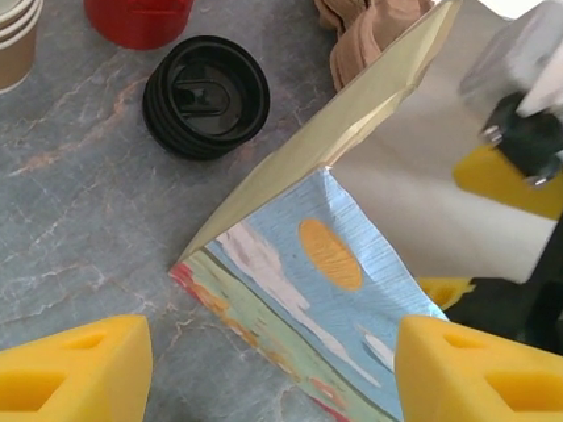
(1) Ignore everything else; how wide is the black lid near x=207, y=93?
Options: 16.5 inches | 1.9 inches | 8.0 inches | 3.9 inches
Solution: 3.9 inches
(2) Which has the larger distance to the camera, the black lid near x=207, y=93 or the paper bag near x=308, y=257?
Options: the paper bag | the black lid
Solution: the black lid
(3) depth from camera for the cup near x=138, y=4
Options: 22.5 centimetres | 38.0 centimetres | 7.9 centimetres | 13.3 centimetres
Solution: 38.0 centimetres
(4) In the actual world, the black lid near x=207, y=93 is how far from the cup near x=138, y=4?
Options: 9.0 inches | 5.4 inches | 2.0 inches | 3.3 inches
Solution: 3.3 inches
